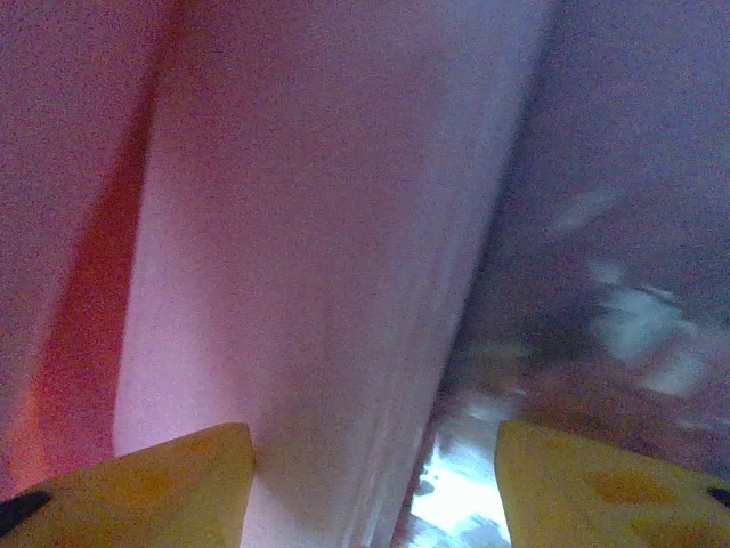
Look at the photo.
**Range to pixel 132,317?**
Approx. 12.0 cm

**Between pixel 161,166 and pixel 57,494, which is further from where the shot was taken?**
Pixel 161,166

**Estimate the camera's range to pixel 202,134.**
Approx. 10.3 cm

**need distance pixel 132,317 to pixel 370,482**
Approx. 7.6 cm

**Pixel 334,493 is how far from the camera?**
Approx. 10.4 cm

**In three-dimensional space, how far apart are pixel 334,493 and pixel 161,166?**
Approx. 8.9 cm

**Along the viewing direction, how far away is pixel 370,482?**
Approx. 10.3 cm

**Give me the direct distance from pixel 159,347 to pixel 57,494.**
Approx. 5.7 cm

